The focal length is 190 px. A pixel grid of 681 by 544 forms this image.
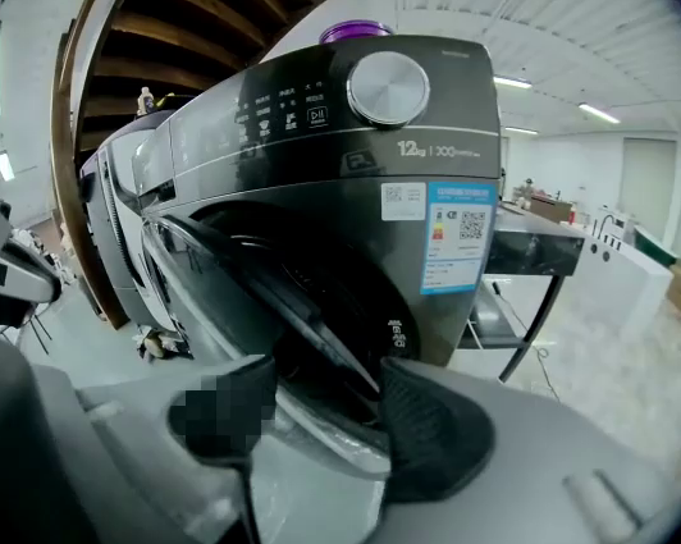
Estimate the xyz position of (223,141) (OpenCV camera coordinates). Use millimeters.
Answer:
(-127, -143, 165)

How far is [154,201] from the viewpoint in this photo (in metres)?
0.23

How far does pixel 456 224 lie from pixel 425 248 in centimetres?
3.6

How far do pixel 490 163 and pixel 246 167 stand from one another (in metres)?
0.23

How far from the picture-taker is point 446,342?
229mm

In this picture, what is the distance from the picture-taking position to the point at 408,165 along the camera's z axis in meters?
0.15

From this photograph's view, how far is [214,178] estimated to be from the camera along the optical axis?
0.19 m

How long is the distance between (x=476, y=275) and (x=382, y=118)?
0.574 ft

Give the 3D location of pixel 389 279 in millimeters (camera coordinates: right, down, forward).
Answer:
(51, 8, 200)

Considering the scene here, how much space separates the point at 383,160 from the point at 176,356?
121.4cm

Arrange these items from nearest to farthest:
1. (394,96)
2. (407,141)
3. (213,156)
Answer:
1. (394,96)
2. (407,141)
3. (213,156)

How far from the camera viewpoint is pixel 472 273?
0.18 m

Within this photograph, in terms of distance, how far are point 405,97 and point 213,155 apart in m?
0.20

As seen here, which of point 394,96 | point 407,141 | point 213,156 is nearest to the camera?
point 394,96

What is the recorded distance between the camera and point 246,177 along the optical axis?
0.584 feet

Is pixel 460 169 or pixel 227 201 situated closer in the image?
pixel 460 169

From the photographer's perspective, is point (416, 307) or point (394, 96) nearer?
point (394, 96)

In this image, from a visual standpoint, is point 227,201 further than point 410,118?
Yes

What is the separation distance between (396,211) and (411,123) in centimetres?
7.7

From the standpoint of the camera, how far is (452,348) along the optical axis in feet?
0.77

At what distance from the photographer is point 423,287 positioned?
19.6cm

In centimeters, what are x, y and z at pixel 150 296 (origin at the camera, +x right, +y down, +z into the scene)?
(-72.3, 10.1, 54.8)

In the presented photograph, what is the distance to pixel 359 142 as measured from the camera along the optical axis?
0.15 meters
